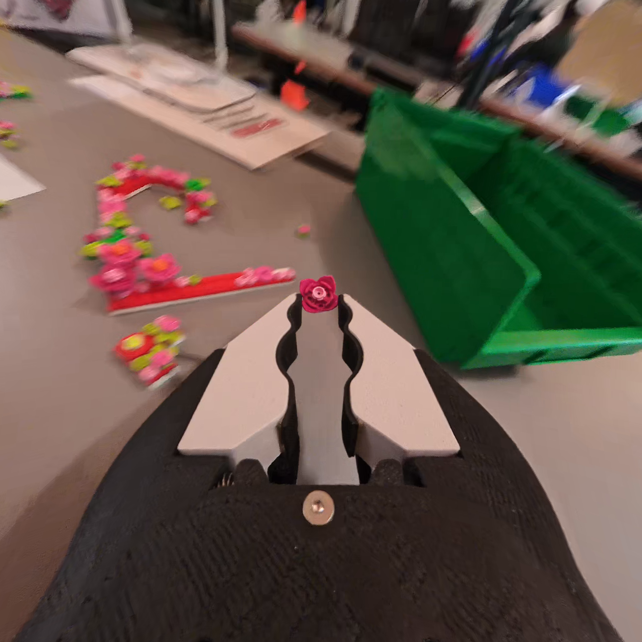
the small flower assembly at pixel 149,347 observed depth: 6.2 inches
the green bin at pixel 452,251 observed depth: 7.4 inches
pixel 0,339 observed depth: 6.0 inches
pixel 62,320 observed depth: 6.6 inches
